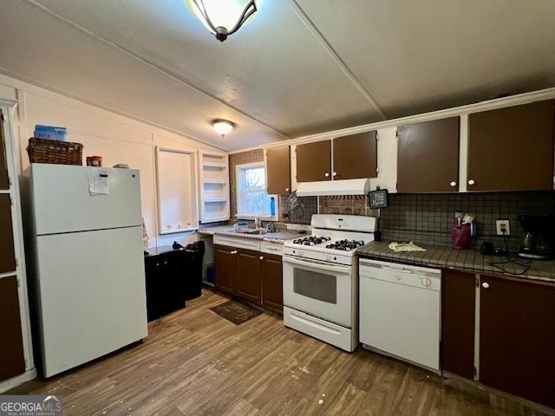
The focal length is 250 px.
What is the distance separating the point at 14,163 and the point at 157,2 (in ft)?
5.20

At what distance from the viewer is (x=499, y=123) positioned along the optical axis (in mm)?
1829

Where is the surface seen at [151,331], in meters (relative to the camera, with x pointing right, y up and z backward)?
(-1.35, -1.32, -2.68)

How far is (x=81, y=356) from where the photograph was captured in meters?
2.07

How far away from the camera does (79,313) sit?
81.1 inches

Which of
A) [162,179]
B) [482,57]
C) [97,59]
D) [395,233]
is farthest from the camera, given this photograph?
[162,179]

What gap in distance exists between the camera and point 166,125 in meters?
3.38

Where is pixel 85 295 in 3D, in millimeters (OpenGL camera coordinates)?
(-1601, -726, -2088)

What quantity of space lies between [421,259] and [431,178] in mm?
719

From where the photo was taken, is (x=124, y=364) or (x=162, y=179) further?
(x=162, y=179)

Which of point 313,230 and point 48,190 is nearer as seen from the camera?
point 48,190

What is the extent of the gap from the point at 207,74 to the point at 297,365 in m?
2.60

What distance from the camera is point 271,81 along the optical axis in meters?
2.17

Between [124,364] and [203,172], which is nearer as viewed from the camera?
[124,364]

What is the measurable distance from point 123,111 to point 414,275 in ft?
11.6

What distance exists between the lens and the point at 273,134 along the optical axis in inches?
132

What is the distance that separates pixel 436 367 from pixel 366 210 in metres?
1.52

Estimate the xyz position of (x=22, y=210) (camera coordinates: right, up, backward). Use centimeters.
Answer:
(-220, -2, -216)

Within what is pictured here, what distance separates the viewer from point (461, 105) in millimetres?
2217

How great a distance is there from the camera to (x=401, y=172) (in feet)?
7.47

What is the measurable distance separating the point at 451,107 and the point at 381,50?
1.02 metres

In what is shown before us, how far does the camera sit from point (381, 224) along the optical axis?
8.84ft

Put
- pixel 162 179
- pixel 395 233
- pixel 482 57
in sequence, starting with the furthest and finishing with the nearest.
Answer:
pixel 162 179, pixel 395 233, pixel 482 57
